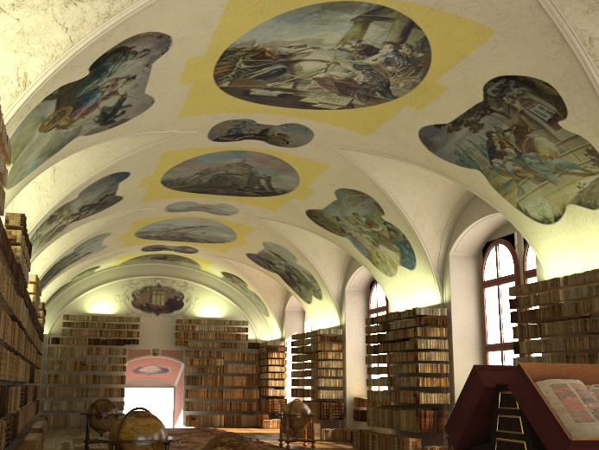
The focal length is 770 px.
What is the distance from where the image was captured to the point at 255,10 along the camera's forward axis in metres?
11.6

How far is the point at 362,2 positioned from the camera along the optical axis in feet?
38.4

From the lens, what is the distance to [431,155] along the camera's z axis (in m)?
16.7

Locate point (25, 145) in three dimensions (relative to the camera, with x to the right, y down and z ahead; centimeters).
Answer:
(-431, -124, 1184)

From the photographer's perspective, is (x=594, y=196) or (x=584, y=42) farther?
(x=594, y=196)

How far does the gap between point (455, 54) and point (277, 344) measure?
77.2ft

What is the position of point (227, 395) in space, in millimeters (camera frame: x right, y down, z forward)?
(-3283, 7791, 34929)

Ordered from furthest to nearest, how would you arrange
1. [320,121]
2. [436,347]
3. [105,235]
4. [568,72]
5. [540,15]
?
[105,235], [436,347], [320,121], [568,72], [540,15]

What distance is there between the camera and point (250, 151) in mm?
18997

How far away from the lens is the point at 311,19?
12.2m

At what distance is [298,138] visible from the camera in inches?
704

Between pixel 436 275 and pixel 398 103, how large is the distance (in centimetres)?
684

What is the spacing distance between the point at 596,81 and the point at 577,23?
1.22 m

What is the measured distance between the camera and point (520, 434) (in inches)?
244

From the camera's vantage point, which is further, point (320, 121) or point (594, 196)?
point (320, 121)

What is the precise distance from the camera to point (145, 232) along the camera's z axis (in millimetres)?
28315

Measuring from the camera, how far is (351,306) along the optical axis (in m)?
27.8

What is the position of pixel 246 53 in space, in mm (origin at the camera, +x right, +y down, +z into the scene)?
(-910, -2954, 13141)

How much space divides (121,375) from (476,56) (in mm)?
26133

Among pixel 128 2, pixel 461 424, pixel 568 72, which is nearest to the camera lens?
pixel 461 424

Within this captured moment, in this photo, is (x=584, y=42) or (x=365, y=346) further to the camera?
(x=365, y=346)

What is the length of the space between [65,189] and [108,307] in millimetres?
18410

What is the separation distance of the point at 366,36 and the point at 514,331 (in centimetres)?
681
